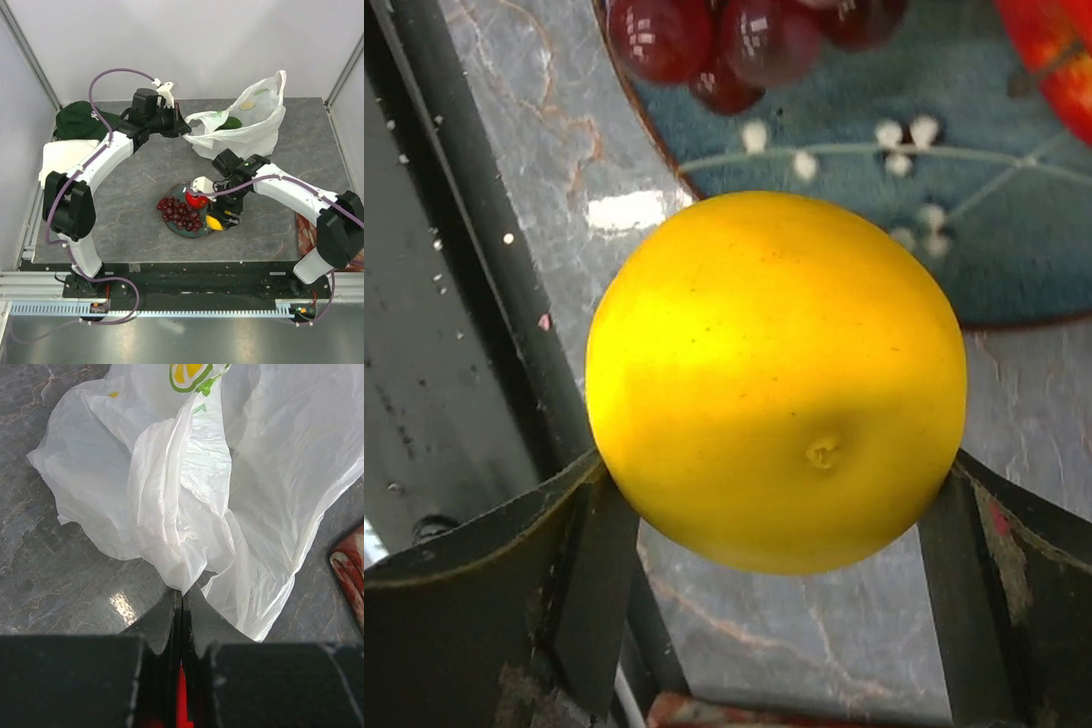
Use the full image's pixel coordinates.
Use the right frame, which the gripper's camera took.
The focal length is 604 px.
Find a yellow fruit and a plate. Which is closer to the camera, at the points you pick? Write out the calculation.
Yellow fruit: pixel (775, 348), depth ≈ 9.9 cm
Plate: pixel (1037, 255), depth ≈ 17.9 cm
Compare the depths: 9.9 < 17.9
Answer: yellow fruit
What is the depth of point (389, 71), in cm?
21.0
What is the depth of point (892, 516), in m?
0.113
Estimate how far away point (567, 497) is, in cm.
9.9
